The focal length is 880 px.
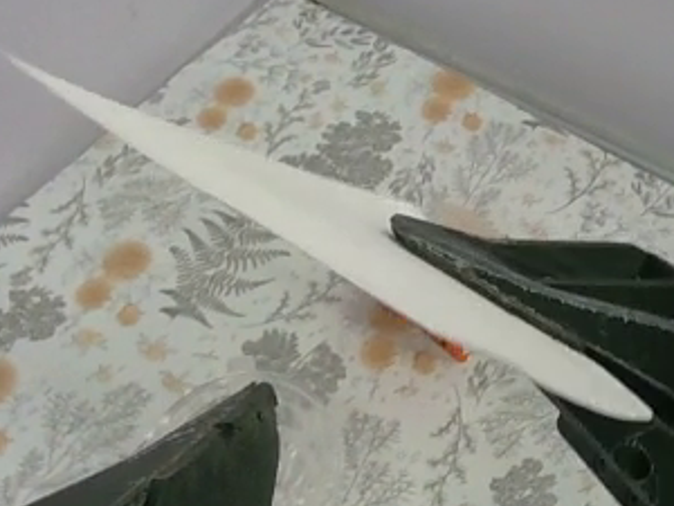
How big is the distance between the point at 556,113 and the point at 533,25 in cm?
9.2

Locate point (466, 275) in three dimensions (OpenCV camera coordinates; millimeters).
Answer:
(31, 5, 208)

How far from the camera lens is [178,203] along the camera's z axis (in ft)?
2.77

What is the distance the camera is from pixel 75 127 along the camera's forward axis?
0.88 m

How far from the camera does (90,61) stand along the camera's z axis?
86.2 centimetres

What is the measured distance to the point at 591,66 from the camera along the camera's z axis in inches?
34.31

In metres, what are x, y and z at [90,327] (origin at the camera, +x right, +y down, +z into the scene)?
(-0.201, 0.063, 0.778)

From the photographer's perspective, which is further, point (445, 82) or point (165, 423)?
point (445, 82)

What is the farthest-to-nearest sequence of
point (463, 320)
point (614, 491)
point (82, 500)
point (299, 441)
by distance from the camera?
point (299, 441)
point (614, 491)
point (463, 320)
point (82, 500)

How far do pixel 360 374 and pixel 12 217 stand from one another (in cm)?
35.2

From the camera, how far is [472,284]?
0.681 feet

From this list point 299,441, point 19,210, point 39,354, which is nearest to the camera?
point 299,441

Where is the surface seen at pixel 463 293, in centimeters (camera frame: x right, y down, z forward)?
(3.0, 1.0, 20.7)

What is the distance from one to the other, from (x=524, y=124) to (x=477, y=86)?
67 millimetres

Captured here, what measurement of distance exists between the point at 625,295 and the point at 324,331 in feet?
1.80

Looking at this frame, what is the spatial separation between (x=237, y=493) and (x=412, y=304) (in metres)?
0.07

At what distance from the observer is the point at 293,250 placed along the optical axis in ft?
2.65

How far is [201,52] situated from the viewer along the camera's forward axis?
3.155ft

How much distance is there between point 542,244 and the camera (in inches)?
9.17

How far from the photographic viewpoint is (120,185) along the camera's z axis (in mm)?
861

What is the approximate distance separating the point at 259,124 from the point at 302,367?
0.896 ft

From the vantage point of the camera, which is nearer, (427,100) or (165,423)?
(165,423)

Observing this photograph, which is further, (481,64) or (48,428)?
(481,64)
